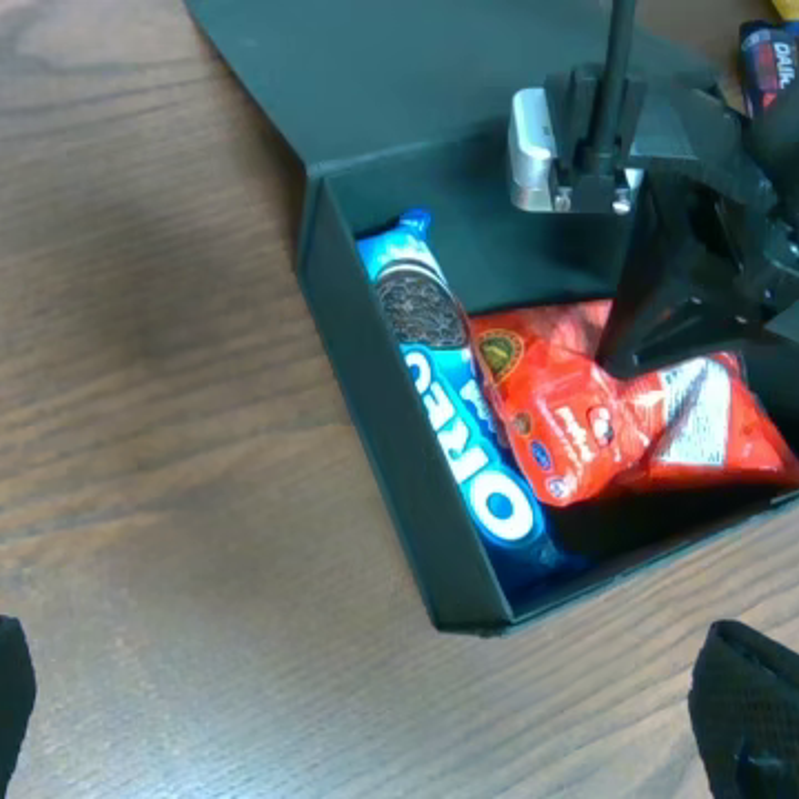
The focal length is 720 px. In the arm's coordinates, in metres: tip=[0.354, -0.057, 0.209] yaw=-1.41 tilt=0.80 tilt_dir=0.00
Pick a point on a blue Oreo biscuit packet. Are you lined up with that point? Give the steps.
Blue Oreo biscuit packet: pixel (422, 309)
Spot straight below the gripper: (269, 650)
Error right in the image ≈ 0.056 m
Error up in the image ≈ 0.138 m
Image right, in the arm's axes = (cos(yaw), sin(yaw)) = (cos(-1.41), sin(-1.41)) = (0.160, -0.987)
Image up, in the arm's axes = (-sin(yaw), cos(yaw)) = (0.987, 0.160)
Move = error right * image right + error up * image up = 0.056 * (0.160, -0.987) + 0.138 * (0.987, 0.160) = (0.145, -0.033) m
New position = tip + move = (0.354, -0.057) + (0.145, -0.033) = (0.499, -0.090) m
Length of the move = sqrt(0.145^2 + (-0.033)^2) = 0.149 m
Lined up (within 0.02 m)? 0.149 >= 0.02, so no
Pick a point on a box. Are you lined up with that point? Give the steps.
Box: pixel (382, 78)
Spot straight below the gripper: (269, 650)
Error right in the image ≈ 0.036 m
Error up in the image ≈ 0.241 m
Image right, in the arm's axes = (cos(yaw), sin(yaw)) = (cos(-1.41), sin(-1.41)) = (0.160, -0.987)
Image up, in the arm's axes = (-sin(yaw), cos(yaw)) = (0.987, 0.160)
Move = error right * image right + error up * image up = 0.036 * (0.160, -0.987) + 0.241 * (0.987, 0.160) = (0.244, 0.003) m
New position = tip + move = (0.354, -0.057) + (0.244, 0.003) = (0.598, -0.054) m
Length of the move = sqrt(0.244^2 + 0.003^2) = 0.244 m
Lined up (within 0.02 m)? 0.244 >= 0.02, so no
